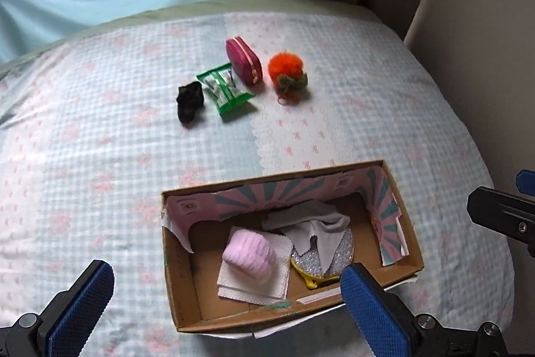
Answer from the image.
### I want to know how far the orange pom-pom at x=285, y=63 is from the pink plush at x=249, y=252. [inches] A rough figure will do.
14 inches

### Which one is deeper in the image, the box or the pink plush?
the box

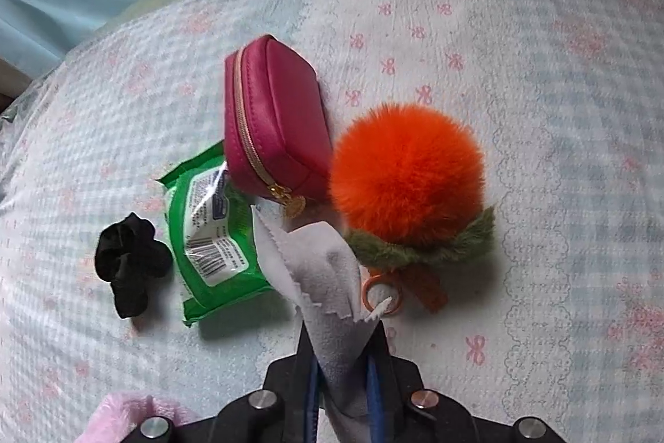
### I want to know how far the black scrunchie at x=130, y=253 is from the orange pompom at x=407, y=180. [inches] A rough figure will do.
7 inches

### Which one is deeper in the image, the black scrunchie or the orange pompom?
the black scrunchie

